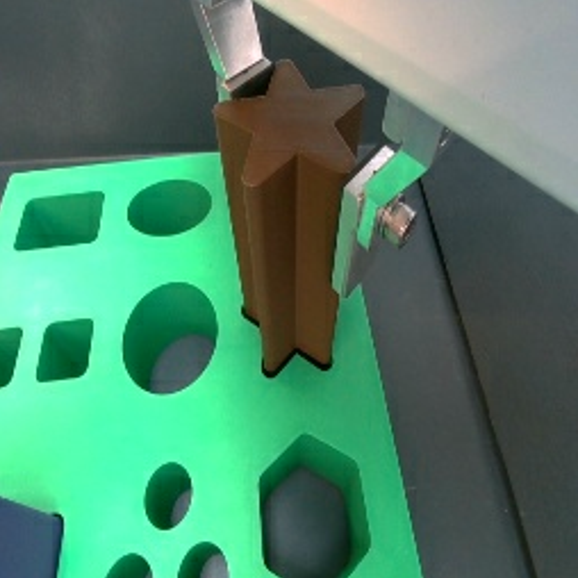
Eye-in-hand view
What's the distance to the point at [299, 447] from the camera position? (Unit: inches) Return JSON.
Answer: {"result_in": 7.4}
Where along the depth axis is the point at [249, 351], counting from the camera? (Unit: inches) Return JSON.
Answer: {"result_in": 7.6}
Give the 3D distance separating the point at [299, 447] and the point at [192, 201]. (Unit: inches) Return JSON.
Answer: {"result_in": 6.0}
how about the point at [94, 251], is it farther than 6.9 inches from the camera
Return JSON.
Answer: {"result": true}
